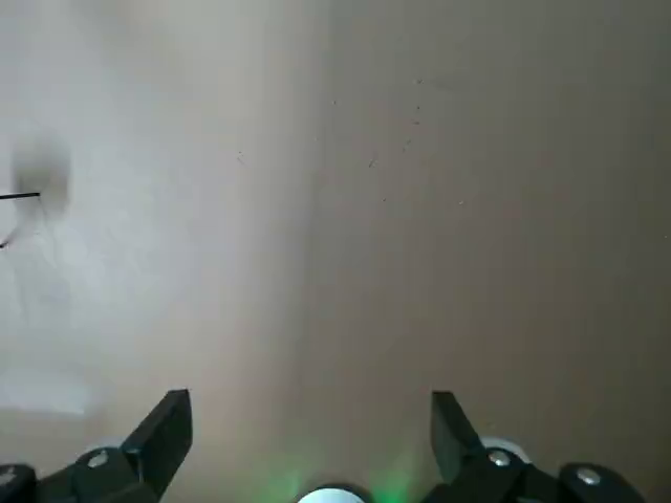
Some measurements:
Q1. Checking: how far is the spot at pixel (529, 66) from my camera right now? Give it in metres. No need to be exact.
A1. 0.55 m.

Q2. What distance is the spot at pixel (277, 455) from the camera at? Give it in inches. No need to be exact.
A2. 27 in.

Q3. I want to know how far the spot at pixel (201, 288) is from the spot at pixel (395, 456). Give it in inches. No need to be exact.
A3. 17 in.

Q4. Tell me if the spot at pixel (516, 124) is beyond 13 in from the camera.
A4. Yes.

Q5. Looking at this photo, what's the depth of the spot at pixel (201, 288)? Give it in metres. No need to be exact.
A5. 0.64 m.

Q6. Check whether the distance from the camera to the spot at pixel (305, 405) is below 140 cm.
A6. Yes.

